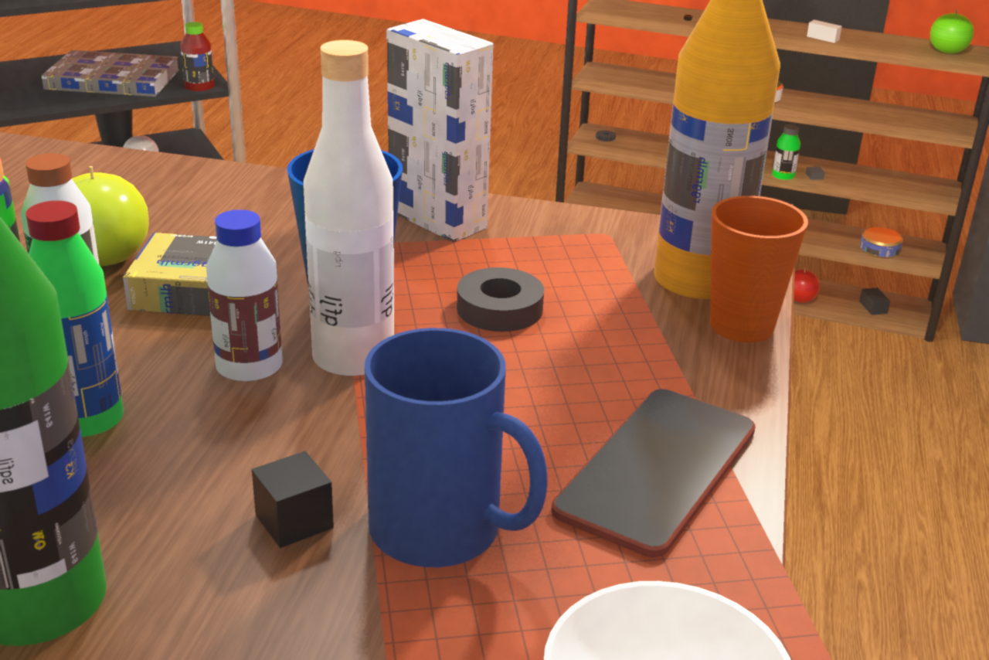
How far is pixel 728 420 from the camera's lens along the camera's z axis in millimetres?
844

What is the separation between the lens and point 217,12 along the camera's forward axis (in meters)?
4.44

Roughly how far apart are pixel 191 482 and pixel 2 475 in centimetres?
18.6

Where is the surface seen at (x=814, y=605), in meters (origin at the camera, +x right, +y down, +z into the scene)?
(0.506, 0.435, 1.965)

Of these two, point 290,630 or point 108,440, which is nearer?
point 290,630

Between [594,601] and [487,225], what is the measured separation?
498 millimetres

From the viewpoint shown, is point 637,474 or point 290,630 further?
point 637,474

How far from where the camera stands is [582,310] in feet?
3.21

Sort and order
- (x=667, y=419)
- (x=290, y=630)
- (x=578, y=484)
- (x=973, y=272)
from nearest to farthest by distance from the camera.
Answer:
(x=290, y=630)
(x=578, y=484)
(x=667, y=419)
(x=973, y=272)

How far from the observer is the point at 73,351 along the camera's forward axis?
78.4cm

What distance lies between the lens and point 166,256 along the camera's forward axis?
0.97 metres

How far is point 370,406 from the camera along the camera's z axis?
688 mm

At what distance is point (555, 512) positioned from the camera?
75.9cm

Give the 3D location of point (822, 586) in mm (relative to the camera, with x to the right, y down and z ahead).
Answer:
(528, 412, 2003)

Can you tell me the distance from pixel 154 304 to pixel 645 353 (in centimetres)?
37.5

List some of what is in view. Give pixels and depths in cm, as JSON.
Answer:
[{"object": "cup", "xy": [752, 264], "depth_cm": 90.4}, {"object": "mug", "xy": [441, 447], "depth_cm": 67.7}]

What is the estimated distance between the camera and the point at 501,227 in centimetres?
109.9

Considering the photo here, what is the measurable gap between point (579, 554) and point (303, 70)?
135.02 inches
